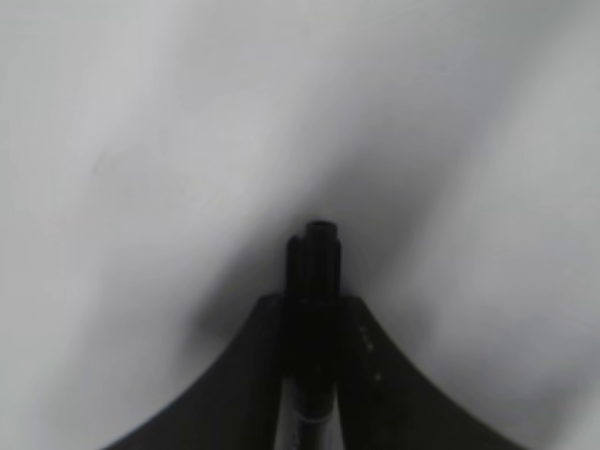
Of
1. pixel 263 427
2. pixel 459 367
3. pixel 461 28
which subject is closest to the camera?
pixel 263 427

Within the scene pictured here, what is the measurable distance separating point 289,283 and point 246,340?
22mm

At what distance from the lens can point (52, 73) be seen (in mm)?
107

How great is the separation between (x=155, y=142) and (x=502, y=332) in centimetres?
10.1

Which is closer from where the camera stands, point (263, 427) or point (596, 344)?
point (263, 427)

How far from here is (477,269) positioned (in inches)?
4.63

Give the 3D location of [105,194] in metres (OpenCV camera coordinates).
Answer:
(-0.048, -0.003, 0.114)

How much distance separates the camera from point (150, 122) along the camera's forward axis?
109 millimetres

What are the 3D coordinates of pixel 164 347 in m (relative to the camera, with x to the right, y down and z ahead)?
(-0.036, 0.037, 0.125)

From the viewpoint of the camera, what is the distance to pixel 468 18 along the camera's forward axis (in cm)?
10.3

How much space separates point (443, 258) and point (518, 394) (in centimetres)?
4.6

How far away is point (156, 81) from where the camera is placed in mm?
107

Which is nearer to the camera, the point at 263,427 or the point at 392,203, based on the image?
the point at 263,427

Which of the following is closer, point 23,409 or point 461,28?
point 461,28

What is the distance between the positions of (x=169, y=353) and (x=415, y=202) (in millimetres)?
77

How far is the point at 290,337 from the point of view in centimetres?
11.0

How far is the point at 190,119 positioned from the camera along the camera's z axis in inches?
4.29

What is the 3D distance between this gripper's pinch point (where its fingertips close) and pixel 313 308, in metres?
0.015

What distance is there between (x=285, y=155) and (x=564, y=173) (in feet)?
0.219

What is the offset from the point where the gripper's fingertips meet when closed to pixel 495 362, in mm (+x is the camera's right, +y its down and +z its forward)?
(50, 10, 4)

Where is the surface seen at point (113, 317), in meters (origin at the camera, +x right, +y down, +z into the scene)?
(-0.049, 0.029, 0.122)

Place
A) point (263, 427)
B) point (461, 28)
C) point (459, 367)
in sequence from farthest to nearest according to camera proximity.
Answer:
point (459, 367) > point (461, 28) > point (263, 427)

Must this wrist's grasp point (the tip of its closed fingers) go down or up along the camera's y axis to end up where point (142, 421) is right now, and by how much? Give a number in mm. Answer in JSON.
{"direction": "down", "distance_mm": 28}

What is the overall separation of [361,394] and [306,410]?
3.6 cm

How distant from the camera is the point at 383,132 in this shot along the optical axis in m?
0.109

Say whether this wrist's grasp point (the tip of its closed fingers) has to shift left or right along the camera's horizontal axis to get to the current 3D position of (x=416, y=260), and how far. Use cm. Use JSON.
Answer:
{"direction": "right", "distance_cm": 2.7}

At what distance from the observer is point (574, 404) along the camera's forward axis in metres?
0.127
